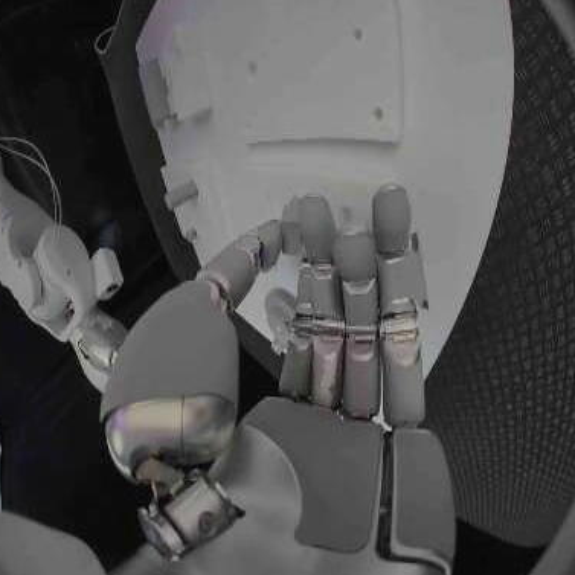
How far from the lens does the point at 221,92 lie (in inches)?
5.17

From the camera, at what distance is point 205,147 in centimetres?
18.0

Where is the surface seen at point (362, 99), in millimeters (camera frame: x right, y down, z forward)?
(36, -69, 78)

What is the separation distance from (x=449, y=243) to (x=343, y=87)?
81mm

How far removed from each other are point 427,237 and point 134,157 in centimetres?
58.5

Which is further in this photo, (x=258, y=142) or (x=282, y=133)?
(x=258, y=142)

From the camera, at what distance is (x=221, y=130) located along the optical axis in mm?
154

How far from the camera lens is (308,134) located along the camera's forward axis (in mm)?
104

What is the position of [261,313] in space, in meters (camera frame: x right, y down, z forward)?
(-0.036, 0.029, 0.285)

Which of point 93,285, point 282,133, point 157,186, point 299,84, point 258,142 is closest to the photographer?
point 299,84

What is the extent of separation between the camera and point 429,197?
0.282 feet

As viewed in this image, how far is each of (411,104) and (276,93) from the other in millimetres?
75

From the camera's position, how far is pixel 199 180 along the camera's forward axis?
201 mm

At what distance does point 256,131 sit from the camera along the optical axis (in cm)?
12.5

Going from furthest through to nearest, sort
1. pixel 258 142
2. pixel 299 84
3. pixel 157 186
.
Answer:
pixel 157 186
pixel 258 142
pixel 299 84

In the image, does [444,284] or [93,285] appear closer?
[444,284]

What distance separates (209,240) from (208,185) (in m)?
0.08

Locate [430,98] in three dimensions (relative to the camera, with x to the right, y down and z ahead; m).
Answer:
(0.065, -0.066, 0.064)

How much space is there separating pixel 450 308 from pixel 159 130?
0.36 metres

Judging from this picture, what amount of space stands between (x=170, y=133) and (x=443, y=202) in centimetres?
29.3

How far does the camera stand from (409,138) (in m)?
0.08

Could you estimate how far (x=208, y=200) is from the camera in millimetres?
213

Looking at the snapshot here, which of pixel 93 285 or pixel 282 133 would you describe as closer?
pixel 282 133
